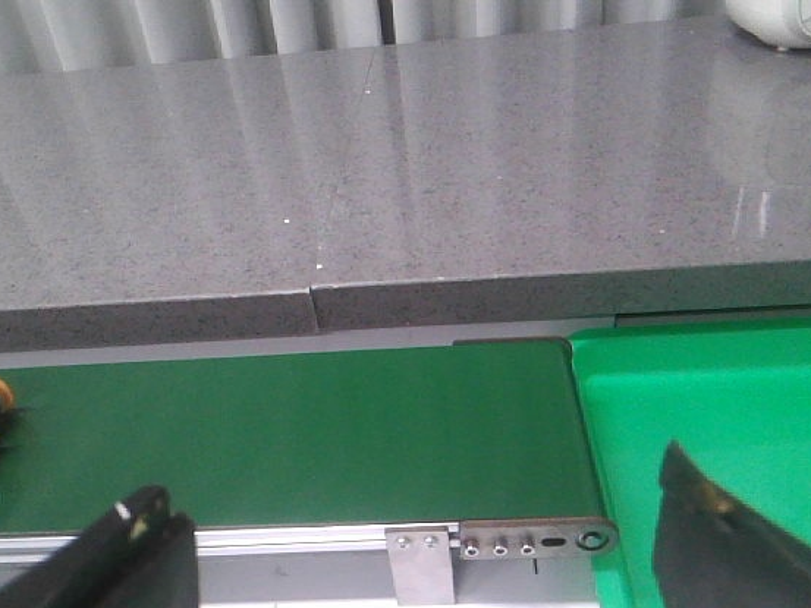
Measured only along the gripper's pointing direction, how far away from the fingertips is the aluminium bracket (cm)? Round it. 23
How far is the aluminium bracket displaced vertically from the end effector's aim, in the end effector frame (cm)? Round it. down by 18
